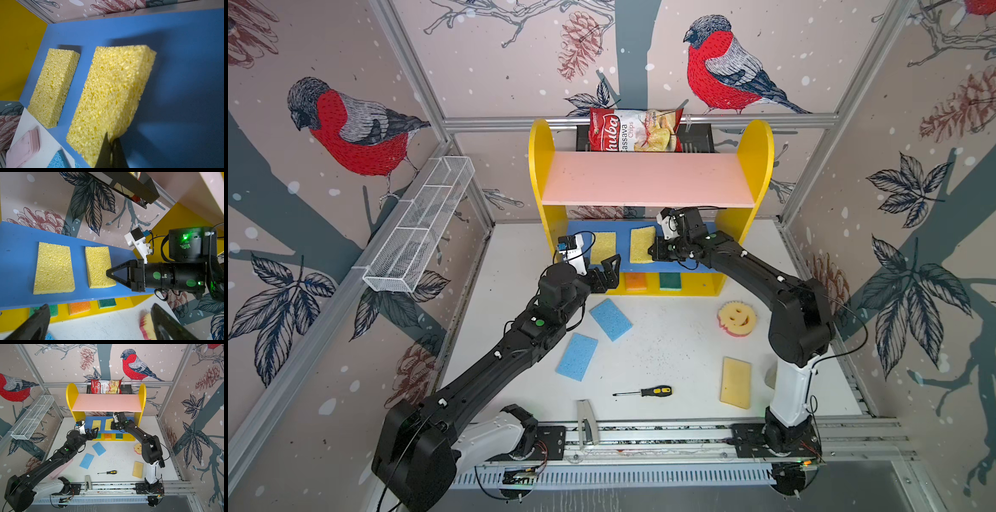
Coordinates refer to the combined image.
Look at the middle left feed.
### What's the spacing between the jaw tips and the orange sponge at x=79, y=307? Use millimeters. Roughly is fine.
It's 267 mm.

